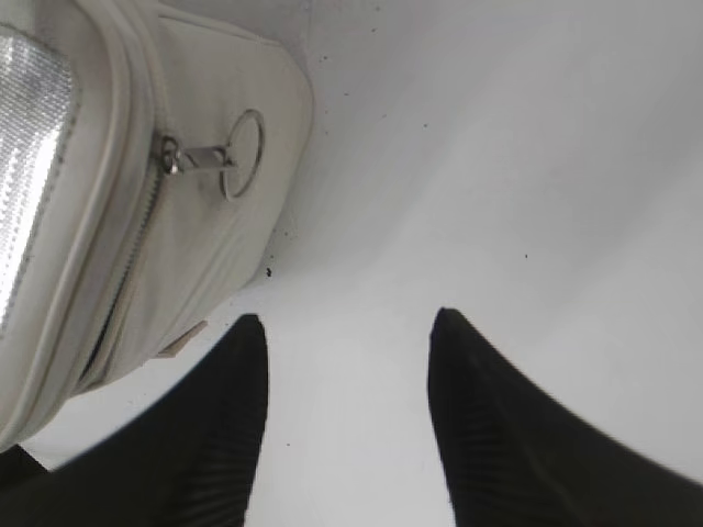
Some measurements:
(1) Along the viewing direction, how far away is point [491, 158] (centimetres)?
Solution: 21 cm
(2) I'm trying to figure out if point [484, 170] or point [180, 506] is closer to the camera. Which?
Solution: Point [180, 506]
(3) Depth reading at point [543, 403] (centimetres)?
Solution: 8 cm
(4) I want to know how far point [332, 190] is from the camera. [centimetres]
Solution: 23 cm
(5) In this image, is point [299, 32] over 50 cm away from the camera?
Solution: No
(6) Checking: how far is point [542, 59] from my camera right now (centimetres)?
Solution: 20 cm
